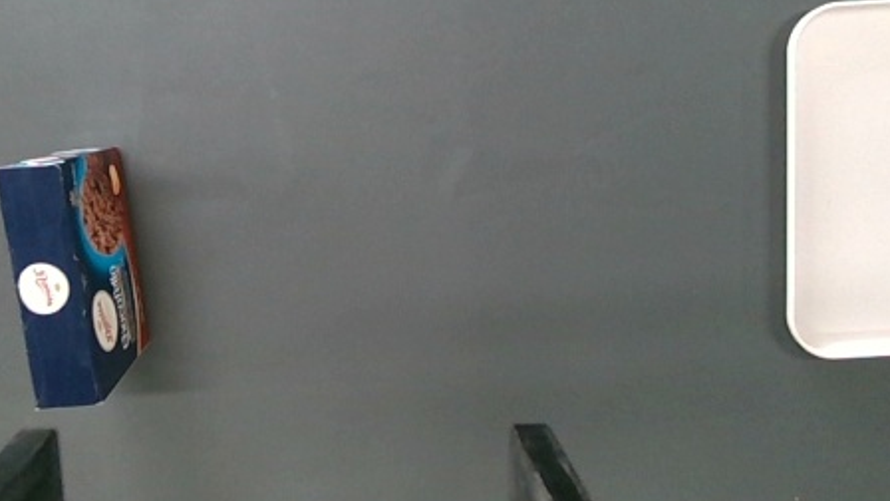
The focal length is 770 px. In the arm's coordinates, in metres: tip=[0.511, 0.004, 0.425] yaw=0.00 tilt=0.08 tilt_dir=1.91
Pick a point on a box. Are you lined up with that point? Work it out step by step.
Box: pixel (66, 213)
Where the gripper would land: (331, 198)
Gap right in the picture ≈ -0.159 m
Gap up in the picture ≈ 0.005 m
Picture right, in the arm's axes = (cos(yaw), sin(yaw)) = (cos(0.00), sin(0.00)) = (1.000, 0.000)
Picture up, in the arm's axes = (-sin(yaw), cos(yaw)) = (0.000, 1.000)
Move = gap right × picture right + gap up × picture up = -0.159 × (1.000, 0.000) + 0.005 × (0.000, 1.000) = (-0.159, 0.005) m
New position = tip + move = (0.511, 0.004) + (-0.159, 0.005) = (0.352, 0.009) m
Distance to move = √((-0.159)² + 0.005²) = 0.159 m
Lined up (within 0.02 m)? 0.159 ≥ 0.02, so no
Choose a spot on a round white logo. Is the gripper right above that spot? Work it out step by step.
Round white logo: pixel (44, 287)
Where the gripper would land: (331, 198)
Gap right in the picture ≈ -0.174 m
Gap up in the picture ≈ -0.040 m
Picture right, in the arm's axes = (cos(yaw), sin(yaw)) = (cos(0.00), sin(0.00)) = (1.000, 0.000)
Picture up, in the arm's axes = (-sin(yaw), cos(yaw)) = (0.000, 1.000)
Move = gap right × picture right + gap up × picture up = -0.174 × (1.000, 0.000) + (-0.040) × (0.000, 1.000) = (-0.174, -0.040) m
New position = tip + move = (0.511, 0.004) + (-0.174, -0.040) = (0.337, -0.036) m
Distance to move = √((-0.174)² + (-0.040)²) = 0.179 m
Lined up (within 0.02 m)? 0.179 ≥ 0.02, so no
